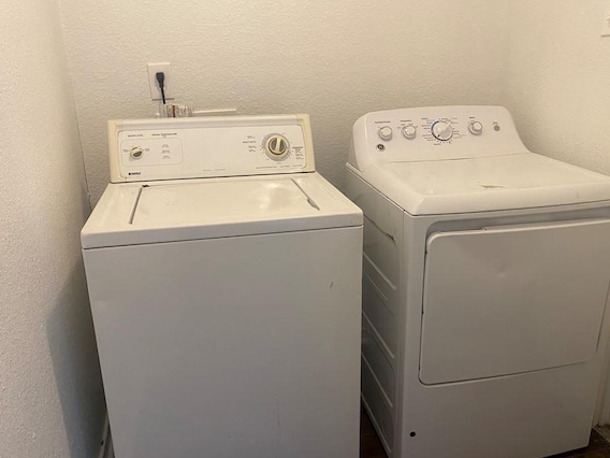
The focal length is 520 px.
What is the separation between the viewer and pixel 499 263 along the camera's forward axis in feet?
4.24

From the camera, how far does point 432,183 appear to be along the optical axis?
53.5 inches

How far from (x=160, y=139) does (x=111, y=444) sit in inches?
37.5

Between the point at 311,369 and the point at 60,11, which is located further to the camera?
the point at 60,11

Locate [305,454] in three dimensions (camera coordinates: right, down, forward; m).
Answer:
(0.00, 0.59, 1.36)

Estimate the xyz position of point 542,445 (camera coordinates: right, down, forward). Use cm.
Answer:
(71, 64, 153)

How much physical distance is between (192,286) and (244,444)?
0.46 metres

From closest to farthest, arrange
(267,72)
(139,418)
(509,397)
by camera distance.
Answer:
(139,418) → (509,397) → (267,72)

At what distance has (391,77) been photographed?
6.28ft

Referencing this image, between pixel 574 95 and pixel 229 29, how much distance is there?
3.68ft

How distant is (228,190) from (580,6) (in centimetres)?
118

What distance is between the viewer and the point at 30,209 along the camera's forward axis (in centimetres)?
108

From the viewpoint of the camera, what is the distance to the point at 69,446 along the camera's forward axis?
1.19m

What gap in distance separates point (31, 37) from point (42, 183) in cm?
36

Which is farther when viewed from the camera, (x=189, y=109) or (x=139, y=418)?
(x=189, y=109)

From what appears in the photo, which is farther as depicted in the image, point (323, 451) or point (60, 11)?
point (60, 11)

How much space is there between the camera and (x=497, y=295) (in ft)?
4.33

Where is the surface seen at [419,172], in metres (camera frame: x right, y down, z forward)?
(0.33, -0.16, 1.49)

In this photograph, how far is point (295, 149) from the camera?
1.63m

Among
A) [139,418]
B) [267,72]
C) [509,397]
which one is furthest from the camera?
[267,72]

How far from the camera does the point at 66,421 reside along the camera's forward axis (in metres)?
1.19

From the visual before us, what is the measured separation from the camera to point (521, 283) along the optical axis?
1321mm

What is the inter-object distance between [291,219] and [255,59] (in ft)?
2.84
